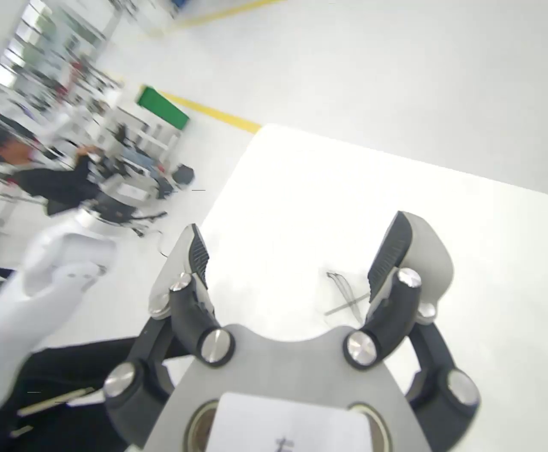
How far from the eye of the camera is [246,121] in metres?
1.759

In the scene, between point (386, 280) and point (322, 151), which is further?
point (322, 151)

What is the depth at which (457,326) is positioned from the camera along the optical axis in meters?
0.263

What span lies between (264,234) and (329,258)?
17.4cm

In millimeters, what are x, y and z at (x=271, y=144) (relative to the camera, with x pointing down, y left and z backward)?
(-194, 56, -554)

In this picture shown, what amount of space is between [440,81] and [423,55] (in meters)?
0.233

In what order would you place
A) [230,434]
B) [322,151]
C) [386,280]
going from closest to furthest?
[230,434], [386,280], [322,151]

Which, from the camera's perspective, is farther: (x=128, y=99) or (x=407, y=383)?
(x=128, y=99)

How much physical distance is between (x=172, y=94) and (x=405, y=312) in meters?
3.599

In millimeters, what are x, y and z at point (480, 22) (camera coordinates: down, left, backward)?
(-1003, -1006, -1002)

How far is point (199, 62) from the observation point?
262.6 centimetres

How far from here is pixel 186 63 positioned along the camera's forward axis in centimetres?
283.3

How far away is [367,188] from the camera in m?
0.378

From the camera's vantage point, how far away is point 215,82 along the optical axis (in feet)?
7.447

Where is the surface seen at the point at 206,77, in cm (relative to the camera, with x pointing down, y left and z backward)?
(-169.7, 106.2, -241.2)

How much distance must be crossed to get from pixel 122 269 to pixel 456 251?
2871 mm

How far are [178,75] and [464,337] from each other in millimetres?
3880

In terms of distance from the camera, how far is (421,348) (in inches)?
2.93

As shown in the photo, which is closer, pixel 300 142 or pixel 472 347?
pixel 472 347

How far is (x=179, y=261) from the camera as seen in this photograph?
93mm

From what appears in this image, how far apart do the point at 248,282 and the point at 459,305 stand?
1.280ft

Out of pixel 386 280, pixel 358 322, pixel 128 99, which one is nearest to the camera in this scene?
pixel 386 280

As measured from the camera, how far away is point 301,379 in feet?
0.170
